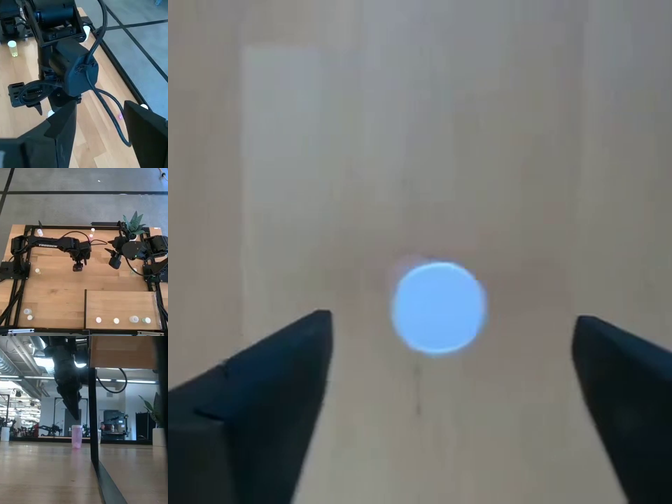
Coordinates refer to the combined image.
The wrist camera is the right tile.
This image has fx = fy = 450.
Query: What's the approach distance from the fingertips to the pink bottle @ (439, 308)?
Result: 2.2 centimeters
